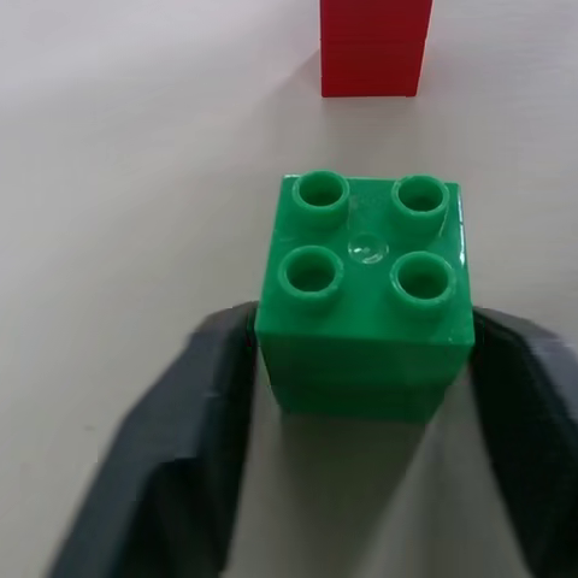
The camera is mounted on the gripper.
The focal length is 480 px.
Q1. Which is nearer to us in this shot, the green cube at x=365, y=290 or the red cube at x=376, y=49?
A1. green cube

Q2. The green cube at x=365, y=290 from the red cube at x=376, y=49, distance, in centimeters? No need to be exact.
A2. 9

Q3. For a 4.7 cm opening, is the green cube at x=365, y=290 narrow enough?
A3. Yep.

